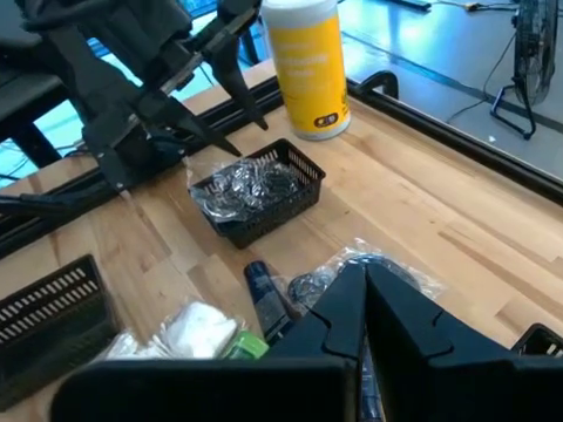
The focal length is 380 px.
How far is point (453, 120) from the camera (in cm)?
207.0
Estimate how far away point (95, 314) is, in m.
0.45
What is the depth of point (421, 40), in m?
2.77
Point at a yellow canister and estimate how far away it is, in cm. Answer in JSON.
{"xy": [303, 27], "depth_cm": 49.9}
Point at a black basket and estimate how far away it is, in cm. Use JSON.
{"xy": [45, 329], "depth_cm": 44.8}
